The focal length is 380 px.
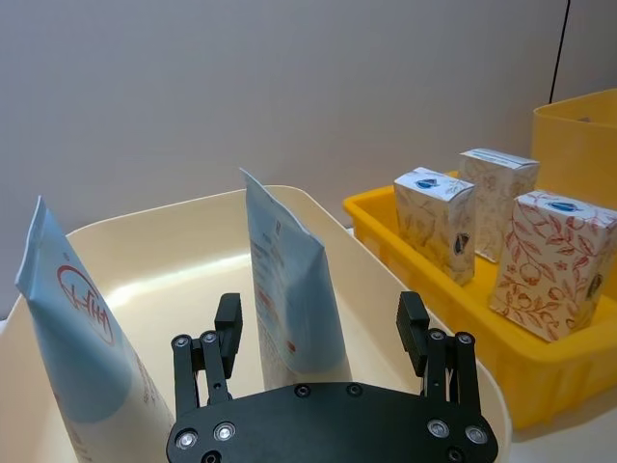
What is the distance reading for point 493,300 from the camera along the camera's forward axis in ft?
1.019

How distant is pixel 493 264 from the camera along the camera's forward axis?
373 millimetres

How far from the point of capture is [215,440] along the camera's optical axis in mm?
110

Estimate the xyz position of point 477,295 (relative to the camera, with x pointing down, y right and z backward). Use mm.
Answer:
(55, 151, -334)

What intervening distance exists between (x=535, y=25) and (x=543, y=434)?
456 mm

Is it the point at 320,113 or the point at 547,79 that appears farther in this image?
the point at 547,79

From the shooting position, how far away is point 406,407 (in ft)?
0.397

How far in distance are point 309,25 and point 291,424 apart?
36.1cm

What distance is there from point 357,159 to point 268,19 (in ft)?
0.576

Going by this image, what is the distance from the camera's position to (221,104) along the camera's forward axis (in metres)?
0.369

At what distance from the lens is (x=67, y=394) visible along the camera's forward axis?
12.7 centimetres

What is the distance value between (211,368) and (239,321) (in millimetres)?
30

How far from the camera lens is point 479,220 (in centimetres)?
37.6

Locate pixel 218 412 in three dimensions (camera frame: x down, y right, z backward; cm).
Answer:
(5.6, -2.8, -11.9)

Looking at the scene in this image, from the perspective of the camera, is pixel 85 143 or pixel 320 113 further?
pixel 320 113

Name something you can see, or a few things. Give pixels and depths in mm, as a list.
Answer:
- tube (289, 280): 143 mm

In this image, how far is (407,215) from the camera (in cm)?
33.7
